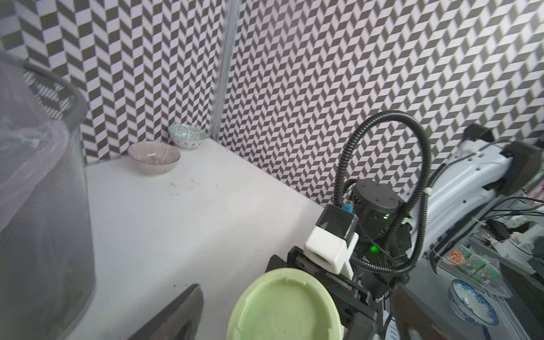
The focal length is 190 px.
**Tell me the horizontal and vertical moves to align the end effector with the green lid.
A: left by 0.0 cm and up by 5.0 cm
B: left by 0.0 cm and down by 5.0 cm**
B

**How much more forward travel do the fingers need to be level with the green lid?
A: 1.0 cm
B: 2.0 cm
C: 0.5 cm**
B

